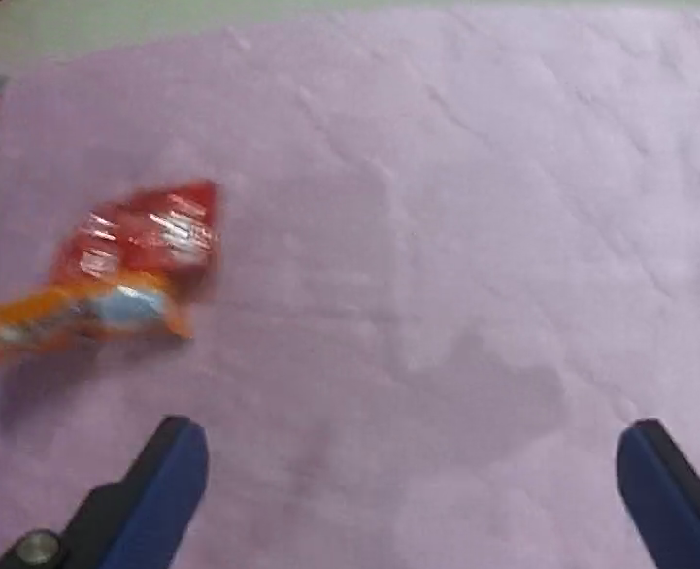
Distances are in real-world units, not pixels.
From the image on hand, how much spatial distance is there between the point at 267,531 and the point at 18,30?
1645 mm

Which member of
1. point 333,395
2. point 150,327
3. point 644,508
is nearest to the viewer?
point 644,508

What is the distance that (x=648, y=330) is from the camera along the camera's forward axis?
0.21 metres

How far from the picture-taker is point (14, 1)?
4.807 ft

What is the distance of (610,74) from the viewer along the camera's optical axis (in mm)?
281

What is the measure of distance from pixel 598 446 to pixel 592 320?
5.1cm

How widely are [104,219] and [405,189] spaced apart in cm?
15.6

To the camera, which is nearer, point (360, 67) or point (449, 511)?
point (449, 511)

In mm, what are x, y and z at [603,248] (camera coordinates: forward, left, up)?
(234, -107, 15)

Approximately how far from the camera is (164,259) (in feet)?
0.88

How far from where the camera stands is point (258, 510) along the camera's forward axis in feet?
0.69

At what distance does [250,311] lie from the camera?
25.4 centimetres

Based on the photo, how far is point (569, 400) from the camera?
0.679ft

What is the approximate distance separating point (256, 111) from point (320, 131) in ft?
0.15

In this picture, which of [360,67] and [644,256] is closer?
[644,256]

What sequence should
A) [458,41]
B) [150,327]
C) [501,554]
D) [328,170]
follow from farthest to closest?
[458,41] → [328,170] → [150,327] → [501,554]

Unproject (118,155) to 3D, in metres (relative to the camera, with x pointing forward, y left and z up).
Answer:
(0.323, 0.136, 0.074)

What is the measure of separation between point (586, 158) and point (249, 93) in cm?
18.9

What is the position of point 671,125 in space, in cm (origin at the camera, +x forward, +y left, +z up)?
(25.8, -15.9, 8.0)

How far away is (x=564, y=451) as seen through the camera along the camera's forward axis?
0.20 metres

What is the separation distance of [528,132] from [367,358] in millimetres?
136

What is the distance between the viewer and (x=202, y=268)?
0.27 metres

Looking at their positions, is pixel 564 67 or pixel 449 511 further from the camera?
pixel 564 67
